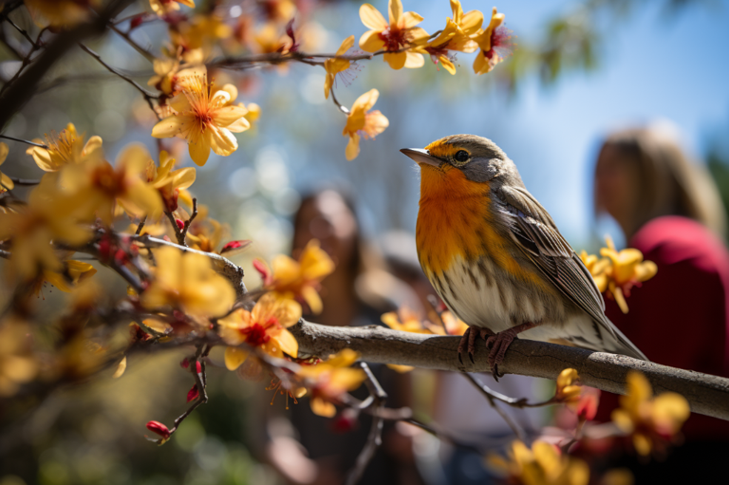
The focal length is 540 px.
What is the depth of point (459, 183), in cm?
22.9
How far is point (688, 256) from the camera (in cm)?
26.2
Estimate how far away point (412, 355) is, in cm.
17.7
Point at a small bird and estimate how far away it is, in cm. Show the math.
Location: (503, 254)
Edge pixels: (416, 148), (642, 359)
Apparent size = sqrt((642 - 416)^2 + (359 - 148)^2) = 309 px
True size: about 12.5 cm
Distance = focal length * true size / apparent size = 540 * 12.5 / 309 = 21.8 cm
